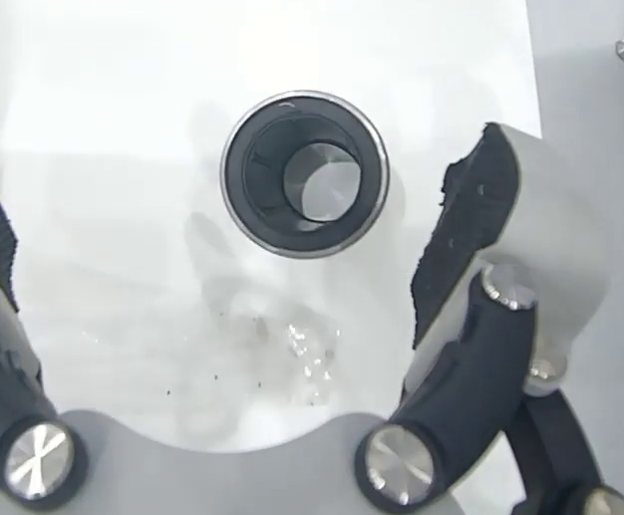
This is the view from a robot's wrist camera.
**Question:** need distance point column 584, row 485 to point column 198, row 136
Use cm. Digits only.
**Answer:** 18.4

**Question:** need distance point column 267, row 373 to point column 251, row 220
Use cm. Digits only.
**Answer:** 10.0

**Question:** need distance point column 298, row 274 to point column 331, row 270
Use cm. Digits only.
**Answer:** 1.4

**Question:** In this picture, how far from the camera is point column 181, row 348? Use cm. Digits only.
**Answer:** 22.8

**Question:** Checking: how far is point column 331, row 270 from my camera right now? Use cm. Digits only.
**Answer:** 21.3

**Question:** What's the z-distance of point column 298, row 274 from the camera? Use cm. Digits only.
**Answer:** 21.5

